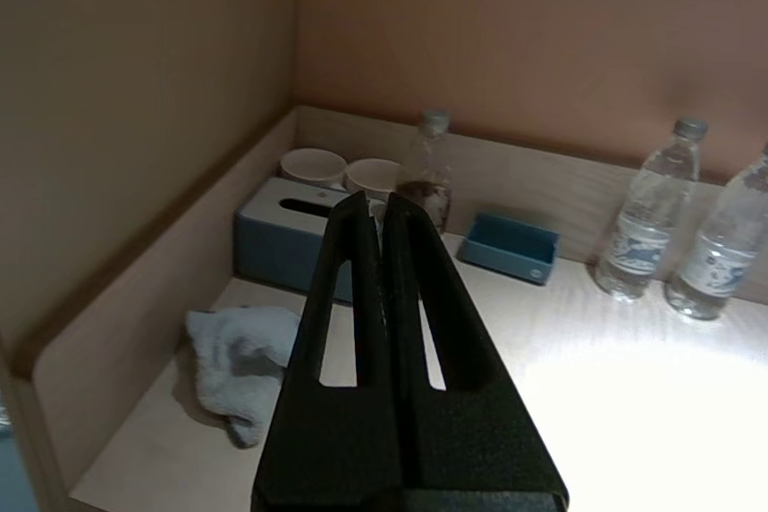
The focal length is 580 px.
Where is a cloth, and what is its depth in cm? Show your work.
Location: (243, 356)
Edges: (242, 306), (242, 447)
Size in pixels = 447 - 306 = 141 px
Real size ≈ 12.5 cm
Depth = focal length * real size / size in pixels = 580 * 12.5 / 141 = 51.4 cm
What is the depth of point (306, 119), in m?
0.797
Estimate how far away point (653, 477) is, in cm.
52.5
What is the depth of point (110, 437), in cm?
50.9
